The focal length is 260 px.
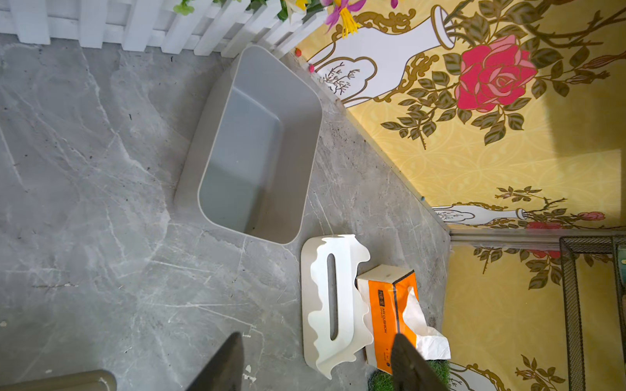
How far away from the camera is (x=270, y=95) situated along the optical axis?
361mm

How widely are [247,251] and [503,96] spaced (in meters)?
0.461

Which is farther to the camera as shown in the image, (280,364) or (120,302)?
(280,364)

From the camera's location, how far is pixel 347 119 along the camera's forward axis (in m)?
0.524

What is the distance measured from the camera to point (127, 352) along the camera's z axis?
25.1cm

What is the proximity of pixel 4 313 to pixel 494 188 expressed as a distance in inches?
32.06

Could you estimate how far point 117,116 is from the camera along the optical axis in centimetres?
26.4

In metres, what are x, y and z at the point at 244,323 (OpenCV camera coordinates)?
(-0.089, 0.156, 0.335)

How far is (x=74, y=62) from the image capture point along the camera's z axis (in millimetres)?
245

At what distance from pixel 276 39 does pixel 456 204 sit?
2.103ft

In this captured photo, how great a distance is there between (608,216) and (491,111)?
432 millimetres

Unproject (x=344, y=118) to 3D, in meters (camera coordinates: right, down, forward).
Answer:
(0.062, -0.143, 0.518)

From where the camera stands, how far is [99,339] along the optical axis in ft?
0.781

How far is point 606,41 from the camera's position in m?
0.322

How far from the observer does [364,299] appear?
479mm

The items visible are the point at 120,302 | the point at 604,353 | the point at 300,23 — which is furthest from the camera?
the point at 604,353

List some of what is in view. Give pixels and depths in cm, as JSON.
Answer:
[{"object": "grey bin", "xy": [257, 149], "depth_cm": 37.4}]

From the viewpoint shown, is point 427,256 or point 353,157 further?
point 427,256
